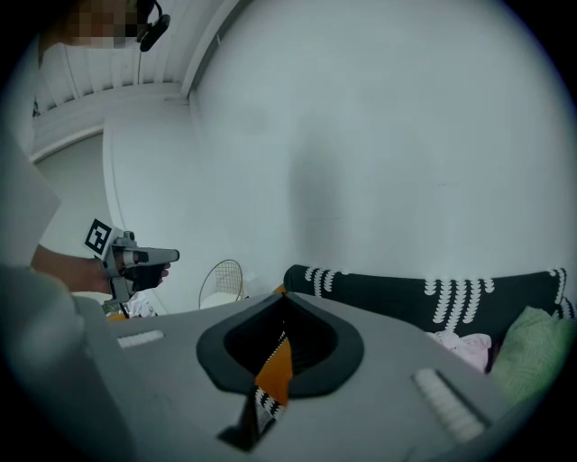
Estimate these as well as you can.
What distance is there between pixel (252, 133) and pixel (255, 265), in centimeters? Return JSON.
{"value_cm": 120.6}

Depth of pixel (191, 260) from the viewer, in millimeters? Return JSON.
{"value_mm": 1345}

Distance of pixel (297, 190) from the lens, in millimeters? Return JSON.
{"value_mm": 786}

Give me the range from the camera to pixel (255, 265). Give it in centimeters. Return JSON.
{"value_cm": 139.1}

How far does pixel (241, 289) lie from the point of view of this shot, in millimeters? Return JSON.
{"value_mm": 1240}

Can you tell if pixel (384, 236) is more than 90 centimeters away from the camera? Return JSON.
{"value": false}

